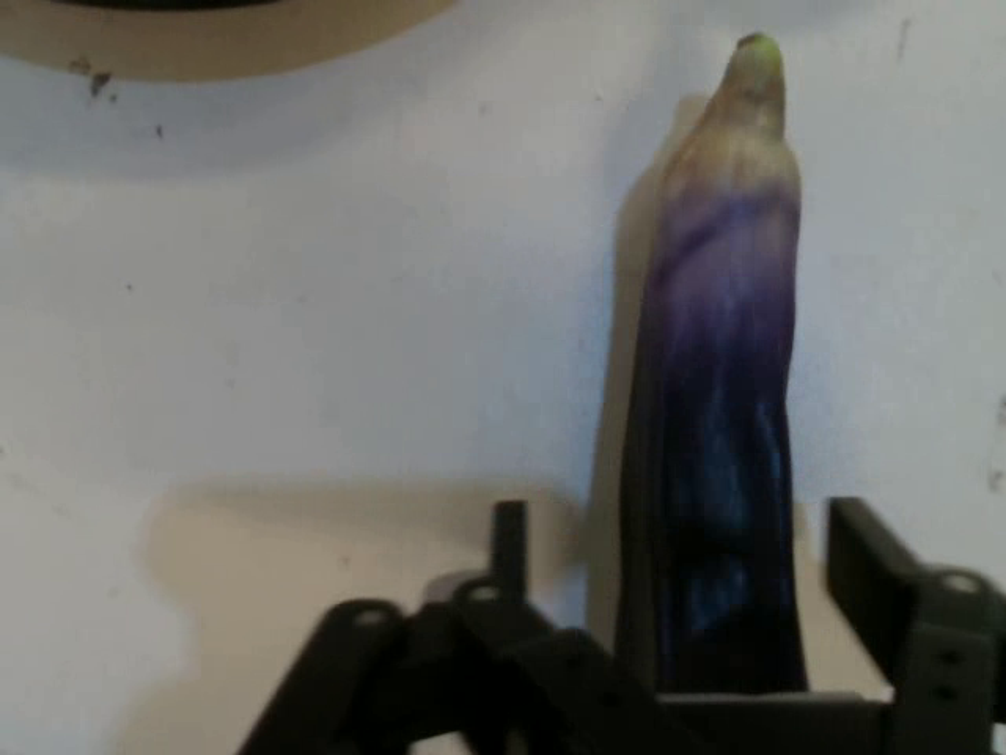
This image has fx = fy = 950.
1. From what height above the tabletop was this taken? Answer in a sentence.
The camera is at 8.5 in.
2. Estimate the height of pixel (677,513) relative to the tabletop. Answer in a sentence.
Its height is 1.5 in.
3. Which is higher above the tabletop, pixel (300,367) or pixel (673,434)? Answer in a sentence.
Pixel (673,434) is higher.
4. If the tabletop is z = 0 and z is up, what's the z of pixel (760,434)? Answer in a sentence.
Its height is 1.5 in.
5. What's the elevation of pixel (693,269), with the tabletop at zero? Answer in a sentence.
Its height is 1.3 in.
